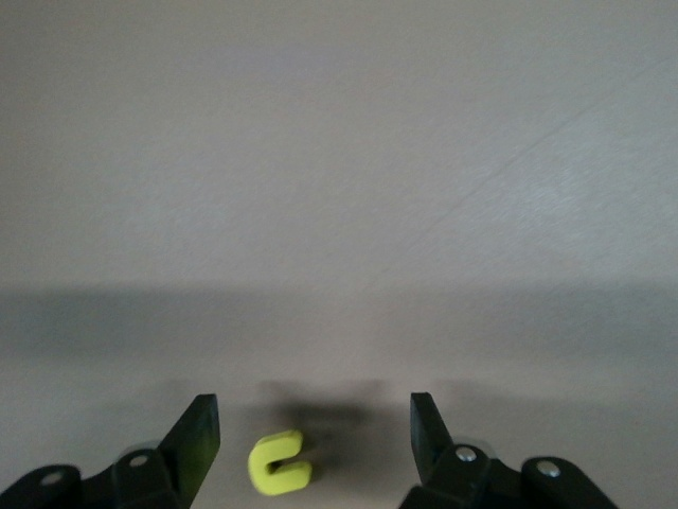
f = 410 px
distance camera the surface at (235, 437)
I need it in centimetres.
19.0
What's the length of the vector from the small yellow letter at (260, 469) to the surface at (235, 437) in centimetres?
2.1
what depth is the surface at (42, 354) at
I need it in centimetres.
19.6
Could you work out the distance between the surface at (306, 234) and the surface at (42, 354) in centimetres?
14.1
distance camera the small yellow letter at (260, 469)
I need it in centimetres.
17.7
If you stretched a string from the surface at (422, 269) straight to the surface at (296, 57), how long would it be in centimetres?
11.5
What is the distance between the camera and the surface at (225, 305) in centimetres?
19.1
how far is the surface at (225, 305) from the surface at (412, 150) in real life
I need it in centimetres.
11.3
